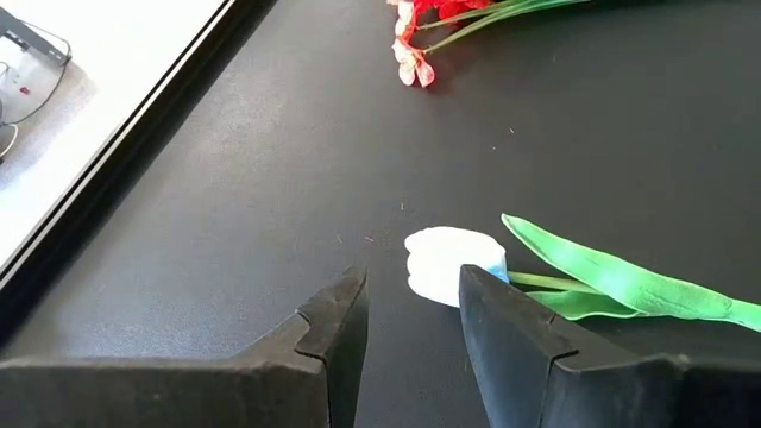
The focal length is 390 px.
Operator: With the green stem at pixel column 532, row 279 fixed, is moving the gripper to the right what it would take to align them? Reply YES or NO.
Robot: YES
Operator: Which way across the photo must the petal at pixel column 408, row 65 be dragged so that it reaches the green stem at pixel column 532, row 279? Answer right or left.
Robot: right
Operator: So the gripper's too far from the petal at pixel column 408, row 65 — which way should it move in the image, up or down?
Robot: up
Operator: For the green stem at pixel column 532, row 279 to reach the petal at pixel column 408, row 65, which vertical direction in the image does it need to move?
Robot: up
